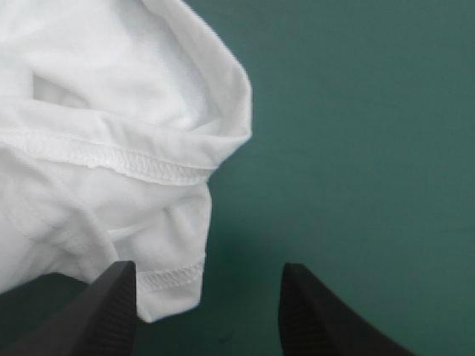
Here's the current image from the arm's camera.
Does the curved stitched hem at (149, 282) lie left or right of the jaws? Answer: To line up with the curved stitched hem at (149, 282), the gripper must shift left.
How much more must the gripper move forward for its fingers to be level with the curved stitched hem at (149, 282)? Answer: Depth-wise, along the approach, the curved stitched hem at (149, 282) lies in front of the fingers by 0.033 m.
